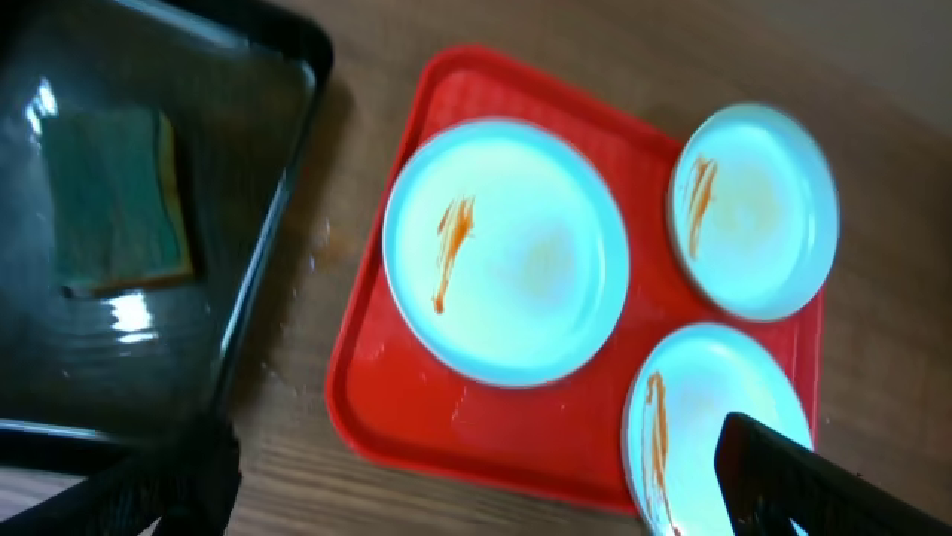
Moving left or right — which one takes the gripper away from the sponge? Right.
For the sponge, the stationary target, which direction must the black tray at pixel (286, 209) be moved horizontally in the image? Left.
